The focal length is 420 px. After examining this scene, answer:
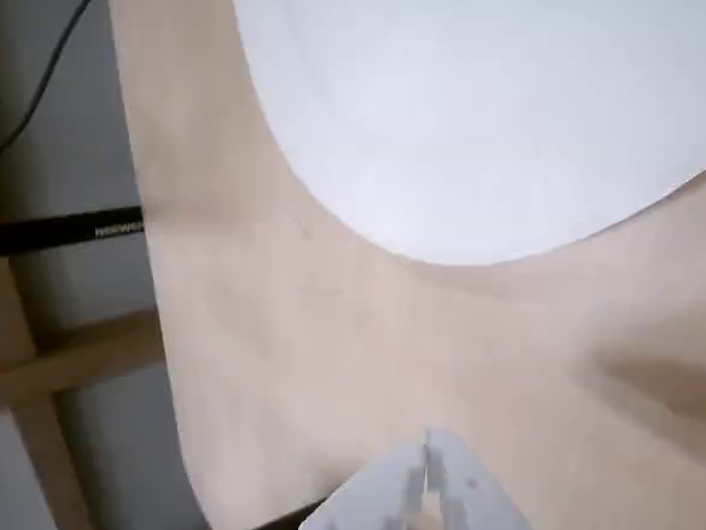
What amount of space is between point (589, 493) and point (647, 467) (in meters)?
0.019

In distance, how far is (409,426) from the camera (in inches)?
6.38

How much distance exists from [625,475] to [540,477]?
2.4 centimetres

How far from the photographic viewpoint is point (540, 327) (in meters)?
0.118

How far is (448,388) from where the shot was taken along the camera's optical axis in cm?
14.6

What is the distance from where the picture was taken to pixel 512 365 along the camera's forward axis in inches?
4.99

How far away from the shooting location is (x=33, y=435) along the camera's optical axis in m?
0.609

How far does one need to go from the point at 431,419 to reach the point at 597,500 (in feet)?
0.175

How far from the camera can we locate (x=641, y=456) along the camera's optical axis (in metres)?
0.106

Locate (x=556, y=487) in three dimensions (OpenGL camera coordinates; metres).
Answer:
(0.060, -0.065, -0.124)

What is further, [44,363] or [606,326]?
[44,363]

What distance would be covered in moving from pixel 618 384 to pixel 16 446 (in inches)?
31.55

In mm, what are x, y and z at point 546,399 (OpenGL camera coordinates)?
(55, -38, -122)

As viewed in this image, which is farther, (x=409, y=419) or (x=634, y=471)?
(x=409, y=419)

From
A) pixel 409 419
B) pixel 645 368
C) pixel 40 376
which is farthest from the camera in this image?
pixel 40 376

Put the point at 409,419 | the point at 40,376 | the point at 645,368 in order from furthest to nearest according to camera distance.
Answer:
the point at 40,376 > the point at 409,419 > the point at 645,368

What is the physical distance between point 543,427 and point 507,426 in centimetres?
1.1

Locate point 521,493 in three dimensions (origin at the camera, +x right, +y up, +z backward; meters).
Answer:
(0.053, -0.072, -0.133)

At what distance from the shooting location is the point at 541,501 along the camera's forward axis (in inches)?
5.07

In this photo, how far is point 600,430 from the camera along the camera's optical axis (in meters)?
0.113

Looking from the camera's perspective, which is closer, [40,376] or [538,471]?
[538,471]

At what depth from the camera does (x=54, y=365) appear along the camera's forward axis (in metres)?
0.603
